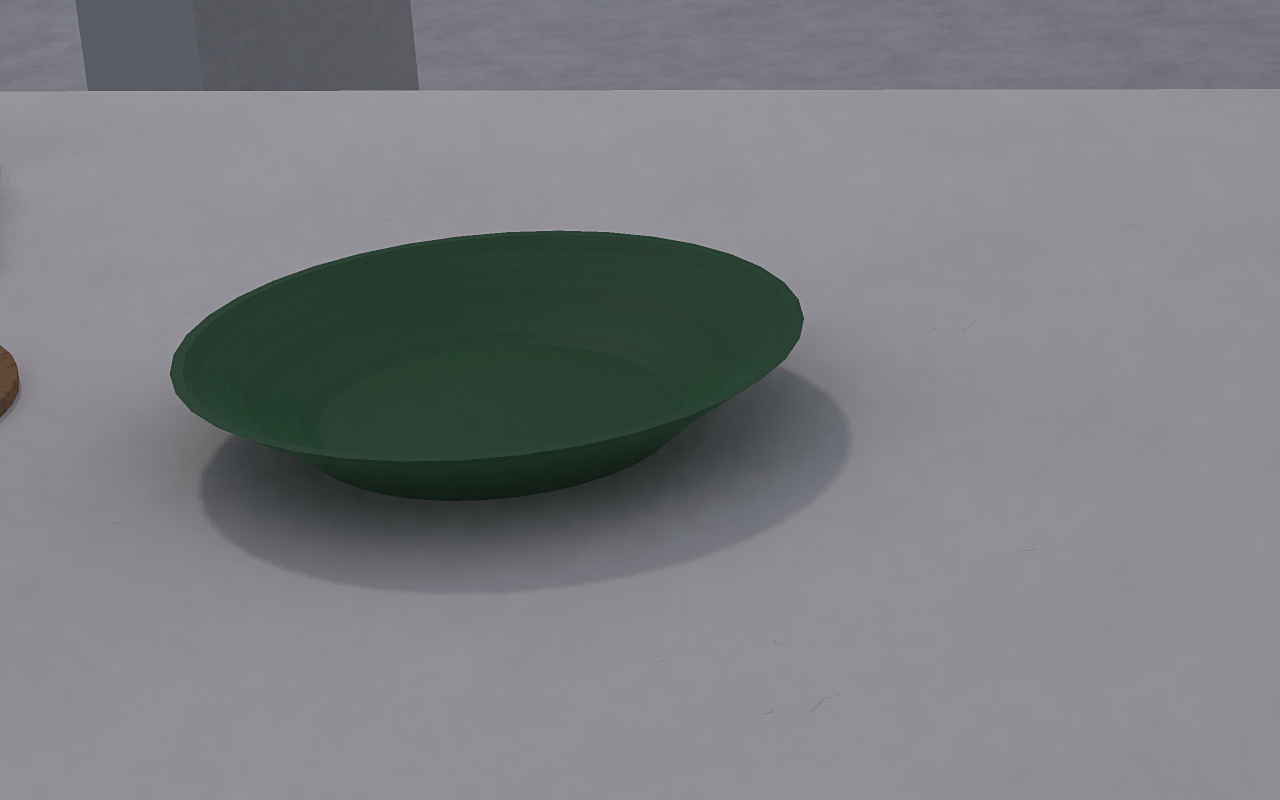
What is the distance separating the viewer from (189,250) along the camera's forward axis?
3.266 ft

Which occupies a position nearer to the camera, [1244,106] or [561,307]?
[561,307]

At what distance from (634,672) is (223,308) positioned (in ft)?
0.673

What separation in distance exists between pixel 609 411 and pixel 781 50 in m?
3.435

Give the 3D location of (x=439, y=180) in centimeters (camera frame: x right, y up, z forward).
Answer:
(-6.0, 6.6, 103.9)

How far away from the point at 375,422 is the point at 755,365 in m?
0.097

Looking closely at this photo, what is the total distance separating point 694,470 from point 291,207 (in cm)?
24.9

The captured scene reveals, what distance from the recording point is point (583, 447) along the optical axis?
2.557ft

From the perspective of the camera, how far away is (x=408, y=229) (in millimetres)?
999

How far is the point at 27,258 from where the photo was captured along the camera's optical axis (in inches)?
39.35

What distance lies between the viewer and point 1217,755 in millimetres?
669

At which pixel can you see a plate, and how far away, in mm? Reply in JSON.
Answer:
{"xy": [488, 359], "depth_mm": 885}

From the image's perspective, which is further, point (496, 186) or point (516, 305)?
point (496, 186)

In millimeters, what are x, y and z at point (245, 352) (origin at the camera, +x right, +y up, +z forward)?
(-99, 12, 866)

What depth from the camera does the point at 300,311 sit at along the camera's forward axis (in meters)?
0.889

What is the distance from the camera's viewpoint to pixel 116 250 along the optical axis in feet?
3.282

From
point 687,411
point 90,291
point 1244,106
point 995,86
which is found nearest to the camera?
point 687,411

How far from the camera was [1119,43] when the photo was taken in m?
4.171
